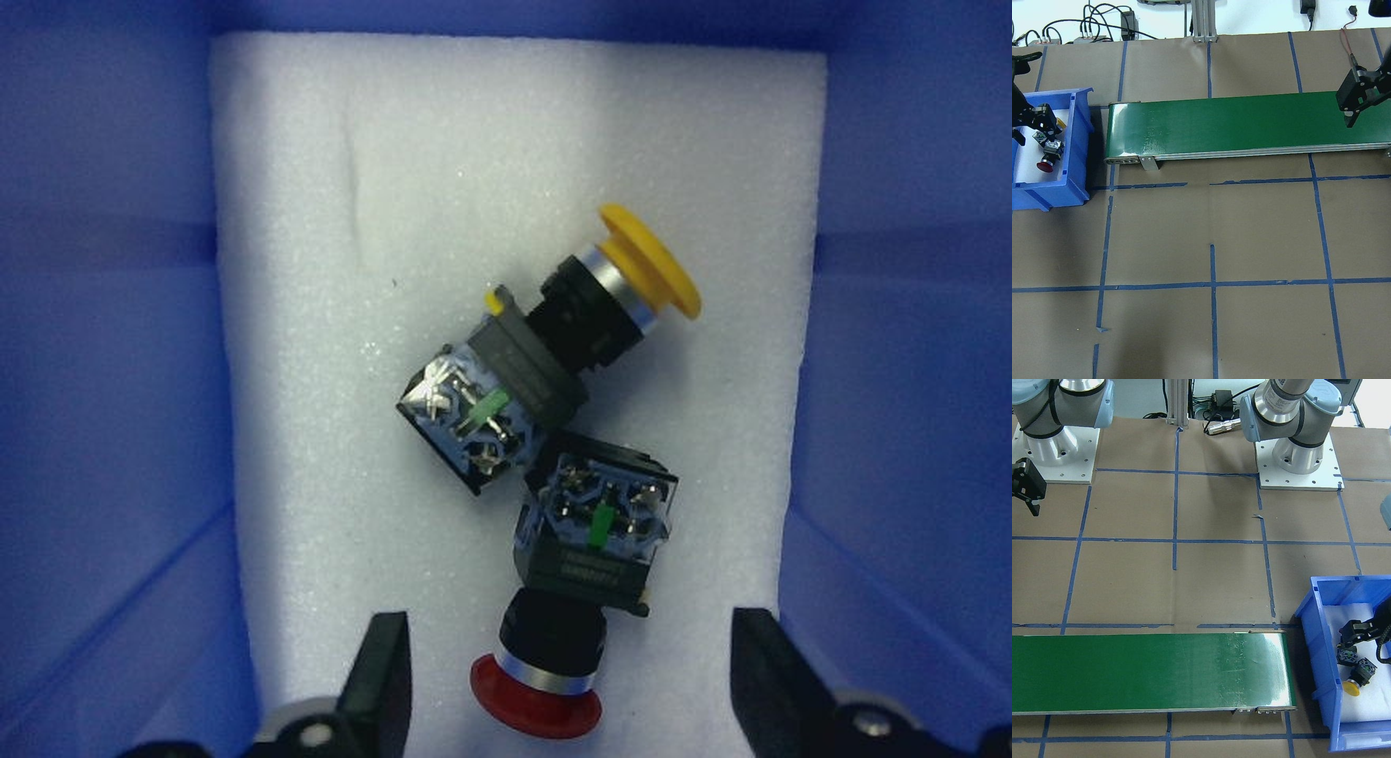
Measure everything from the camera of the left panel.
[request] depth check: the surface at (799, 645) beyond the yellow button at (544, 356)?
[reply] yes
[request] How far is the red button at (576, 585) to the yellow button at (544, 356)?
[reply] Somewhere around 6.2 centimeters.
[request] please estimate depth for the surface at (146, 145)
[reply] It's 16.9 centimeters away.
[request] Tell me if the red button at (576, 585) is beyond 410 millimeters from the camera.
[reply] no
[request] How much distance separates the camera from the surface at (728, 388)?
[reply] Around 21.7 centimeters.
